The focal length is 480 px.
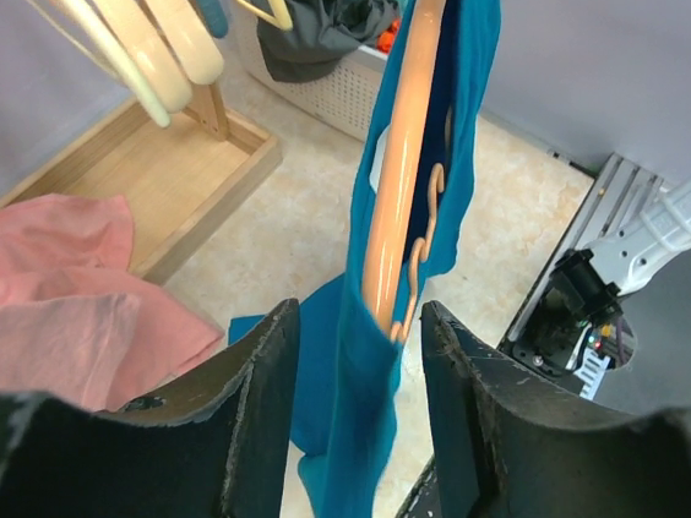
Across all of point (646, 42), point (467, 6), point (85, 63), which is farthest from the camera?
point (85, 63)

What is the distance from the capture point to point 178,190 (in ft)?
2.375

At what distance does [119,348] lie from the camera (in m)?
0.403

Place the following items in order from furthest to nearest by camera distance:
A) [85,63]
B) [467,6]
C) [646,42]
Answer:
[85,63]
[646,42]
[467,6]

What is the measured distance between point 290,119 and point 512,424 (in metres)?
0.789

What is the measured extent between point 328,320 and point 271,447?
1.721 ft

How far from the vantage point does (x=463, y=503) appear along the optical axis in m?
0.086

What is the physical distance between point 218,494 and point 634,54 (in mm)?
773

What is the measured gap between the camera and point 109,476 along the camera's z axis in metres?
0.049

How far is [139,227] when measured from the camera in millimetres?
695

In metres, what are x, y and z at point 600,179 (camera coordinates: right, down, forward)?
(0.418, -0.131, 0.765)

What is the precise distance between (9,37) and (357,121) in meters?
0.485

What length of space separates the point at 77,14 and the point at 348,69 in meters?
0.428

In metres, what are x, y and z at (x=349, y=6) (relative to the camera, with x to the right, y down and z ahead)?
(0.007, -0.374, 0.699)

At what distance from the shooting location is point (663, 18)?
585 millimetres

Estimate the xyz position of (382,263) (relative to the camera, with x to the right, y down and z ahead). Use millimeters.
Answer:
(11, 1, 145)

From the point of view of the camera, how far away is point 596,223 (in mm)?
728

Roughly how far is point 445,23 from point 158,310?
516 millimetres

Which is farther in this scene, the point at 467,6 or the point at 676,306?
the point at 676,306

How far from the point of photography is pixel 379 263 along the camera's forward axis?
0.477 ft

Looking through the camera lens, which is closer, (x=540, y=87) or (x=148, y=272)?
(x=148, y=272)

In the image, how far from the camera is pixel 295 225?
0.710m

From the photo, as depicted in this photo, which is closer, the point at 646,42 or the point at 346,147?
the point at 646,42
